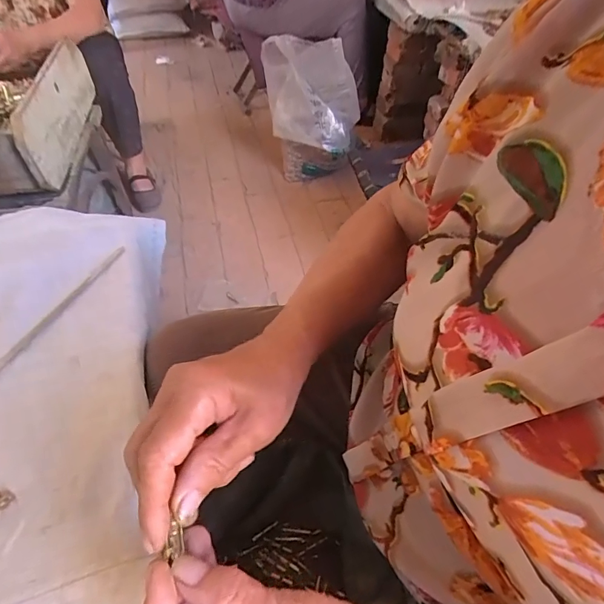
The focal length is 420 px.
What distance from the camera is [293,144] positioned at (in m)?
1.508

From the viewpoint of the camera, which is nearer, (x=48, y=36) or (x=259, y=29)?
(x=48, y=36)

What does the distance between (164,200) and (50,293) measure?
113.5 centimetres

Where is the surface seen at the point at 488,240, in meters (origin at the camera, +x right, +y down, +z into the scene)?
(0.100, -0.033, 0.222)

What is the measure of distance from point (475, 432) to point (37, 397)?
36.6 centimetres

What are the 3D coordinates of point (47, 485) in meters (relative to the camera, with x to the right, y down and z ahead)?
(-0.199, 0.144, 0.325)

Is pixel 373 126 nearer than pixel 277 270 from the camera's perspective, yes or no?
No

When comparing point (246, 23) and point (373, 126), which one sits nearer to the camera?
point (246, 23)

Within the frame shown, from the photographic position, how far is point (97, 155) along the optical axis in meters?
1.133

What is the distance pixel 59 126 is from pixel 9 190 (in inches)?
6.97

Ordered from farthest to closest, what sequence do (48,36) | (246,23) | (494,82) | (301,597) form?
(246,23) > (48,36) > (494,82) > (301,597)

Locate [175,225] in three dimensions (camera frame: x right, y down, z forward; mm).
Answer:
(-451, -274, 1486)

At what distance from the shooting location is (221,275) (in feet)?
4.061

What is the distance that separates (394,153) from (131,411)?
105.7cm

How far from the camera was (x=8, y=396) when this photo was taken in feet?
1.235

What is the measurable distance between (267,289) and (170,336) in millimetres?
814

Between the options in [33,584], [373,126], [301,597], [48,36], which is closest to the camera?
[301,597]

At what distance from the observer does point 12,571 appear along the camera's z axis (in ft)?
0.948

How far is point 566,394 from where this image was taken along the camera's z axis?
17.2 cm

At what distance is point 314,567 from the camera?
1.711 feet

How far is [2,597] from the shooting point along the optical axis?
28.0cm

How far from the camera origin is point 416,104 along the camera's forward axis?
1537 mm

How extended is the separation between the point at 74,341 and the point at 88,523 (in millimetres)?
171
